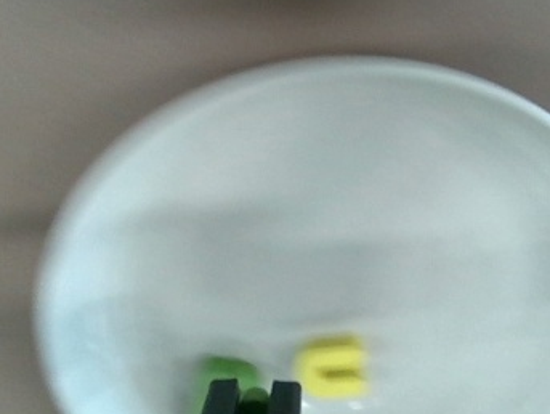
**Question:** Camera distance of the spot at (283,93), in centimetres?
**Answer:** 17.6 cm

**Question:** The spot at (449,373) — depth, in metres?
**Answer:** 0.236 m

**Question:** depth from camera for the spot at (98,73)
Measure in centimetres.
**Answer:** 19.2 cm

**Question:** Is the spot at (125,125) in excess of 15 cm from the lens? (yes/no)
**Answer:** yes

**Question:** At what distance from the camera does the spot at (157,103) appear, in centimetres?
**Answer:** 19.5 cm

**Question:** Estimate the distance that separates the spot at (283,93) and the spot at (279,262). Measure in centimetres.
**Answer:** 6.5 cm

